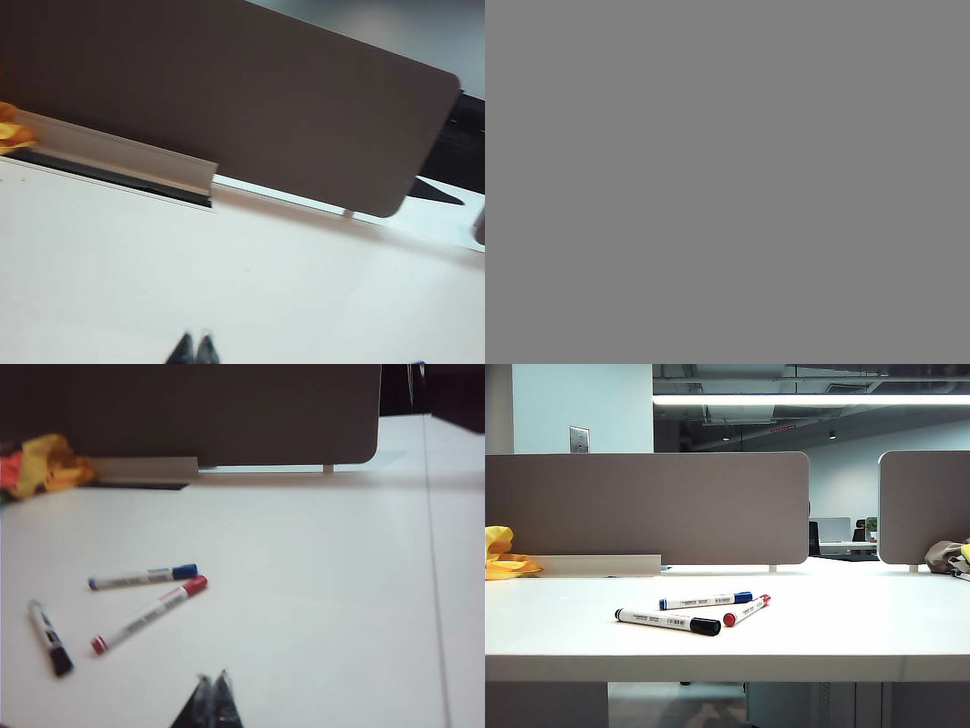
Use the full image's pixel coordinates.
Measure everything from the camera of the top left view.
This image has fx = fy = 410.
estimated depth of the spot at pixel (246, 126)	78.1 centimetres.
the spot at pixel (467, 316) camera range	63.0 centimetres.
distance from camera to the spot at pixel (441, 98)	79.7 centimetres.
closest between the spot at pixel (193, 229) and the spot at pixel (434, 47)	The spot at pixel (193, 229).
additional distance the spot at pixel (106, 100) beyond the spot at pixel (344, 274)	10.2 centimetres.
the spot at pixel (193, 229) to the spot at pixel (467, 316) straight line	43.9 centimetres.
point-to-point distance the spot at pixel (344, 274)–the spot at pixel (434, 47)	274.1 centimetres.
